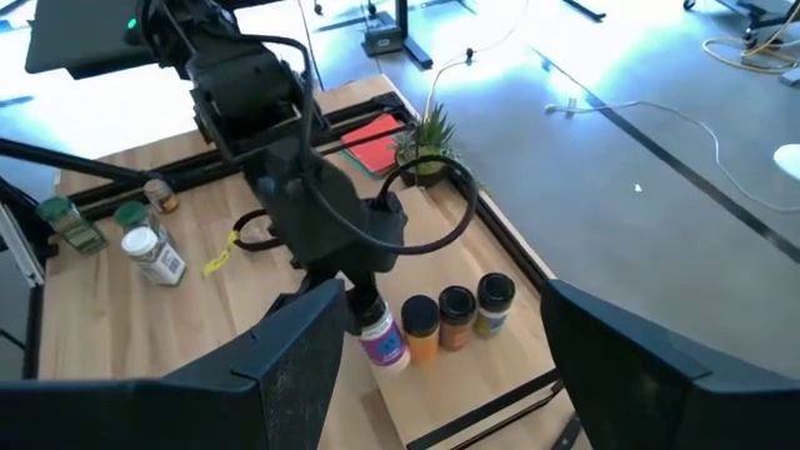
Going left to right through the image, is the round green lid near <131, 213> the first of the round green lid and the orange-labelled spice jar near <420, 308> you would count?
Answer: yes
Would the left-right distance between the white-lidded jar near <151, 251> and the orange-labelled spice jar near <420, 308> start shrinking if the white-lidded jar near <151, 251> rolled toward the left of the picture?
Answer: no
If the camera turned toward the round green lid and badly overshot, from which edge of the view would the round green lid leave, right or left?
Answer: right
